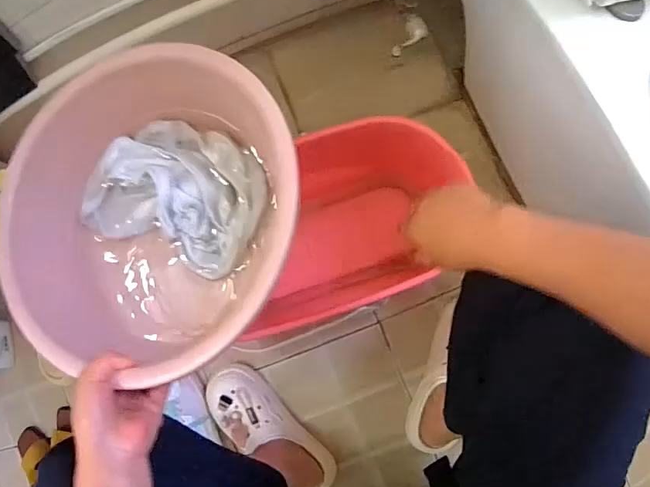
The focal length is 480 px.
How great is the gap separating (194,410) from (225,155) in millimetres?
437

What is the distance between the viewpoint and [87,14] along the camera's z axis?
1.763ft

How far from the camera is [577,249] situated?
29.9 cm

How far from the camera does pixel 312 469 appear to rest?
640mm

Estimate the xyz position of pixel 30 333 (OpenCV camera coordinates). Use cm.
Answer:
(-26.9, 8.5, 36.8)

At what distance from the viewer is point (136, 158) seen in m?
0.480

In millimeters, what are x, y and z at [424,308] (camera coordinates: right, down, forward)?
(159, 106, 752)

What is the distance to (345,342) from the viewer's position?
750 mm

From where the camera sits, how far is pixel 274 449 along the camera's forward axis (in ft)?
2.054

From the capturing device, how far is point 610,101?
0.377 metres

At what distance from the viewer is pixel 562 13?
0.397 metres

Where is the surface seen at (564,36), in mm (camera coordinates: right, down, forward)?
(233, -203, 392)

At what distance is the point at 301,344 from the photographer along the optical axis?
2.429 feet
